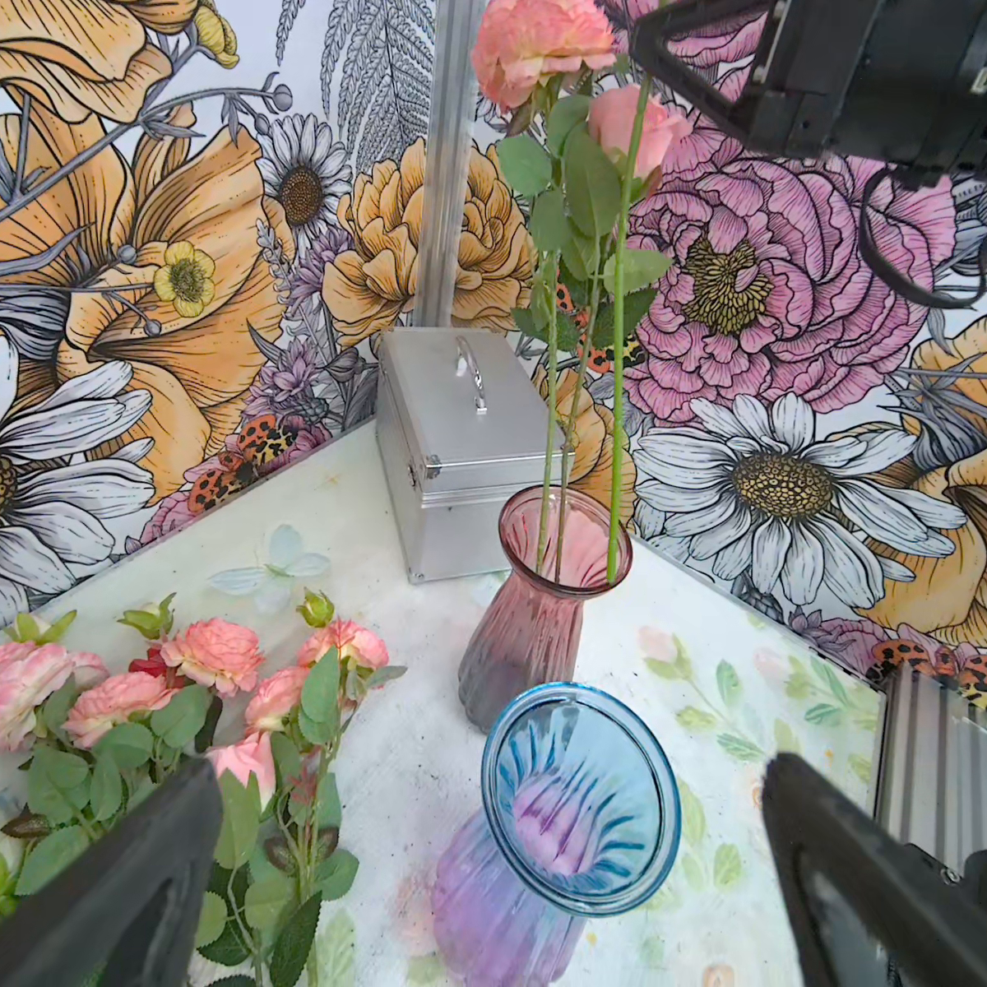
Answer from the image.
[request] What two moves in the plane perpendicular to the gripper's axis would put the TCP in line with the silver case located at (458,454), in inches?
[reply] left by 1.5 inches and down by 5.2 inches
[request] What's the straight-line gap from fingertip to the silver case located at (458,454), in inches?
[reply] 17.3 inches
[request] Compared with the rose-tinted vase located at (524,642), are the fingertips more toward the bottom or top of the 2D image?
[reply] bottom
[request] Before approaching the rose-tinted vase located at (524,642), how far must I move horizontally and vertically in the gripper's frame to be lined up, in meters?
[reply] right by 0.020 meters and down by 0.217 meters
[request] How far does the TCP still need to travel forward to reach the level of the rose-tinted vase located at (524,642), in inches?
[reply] 10.7 inches
